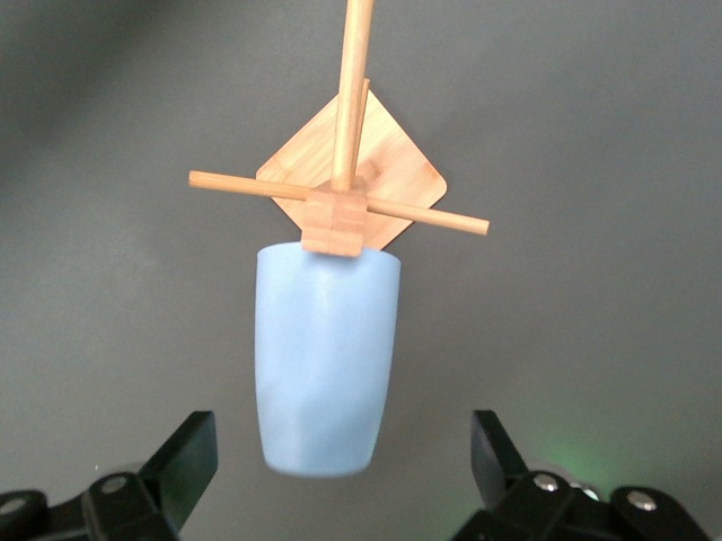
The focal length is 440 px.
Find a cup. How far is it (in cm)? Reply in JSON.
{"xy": [324, 307], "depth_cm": 20.0}
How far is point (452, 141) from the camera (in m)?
0.49
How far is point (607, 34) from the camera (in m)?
0.47
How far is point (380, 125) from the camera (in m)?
0.48
